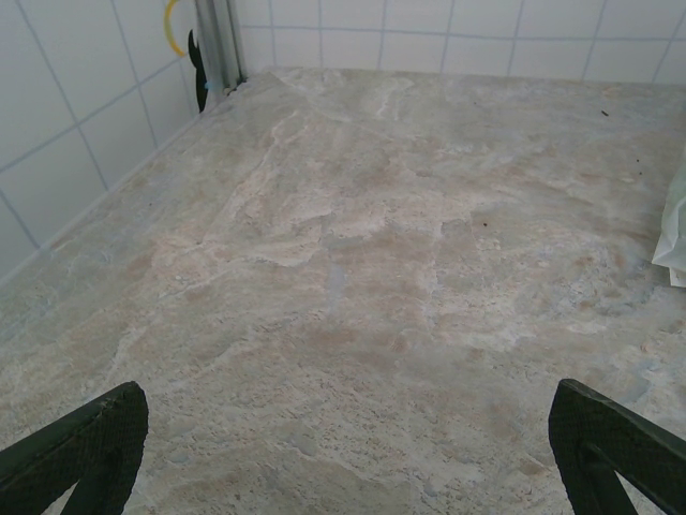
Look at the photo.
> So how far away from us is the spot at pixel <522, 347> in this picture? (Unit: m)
0.187 m
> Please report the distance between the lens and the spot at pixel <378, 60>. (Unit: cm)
49.5 cm
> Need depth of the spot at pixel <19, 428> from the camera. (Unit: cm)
16.5 cm
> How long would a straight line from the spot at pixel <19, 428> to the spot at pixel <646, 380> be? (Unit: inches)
10.0 in
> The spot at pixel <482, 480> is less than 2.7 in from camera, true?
no
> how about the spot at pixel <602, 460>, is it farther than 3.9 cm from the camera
yes
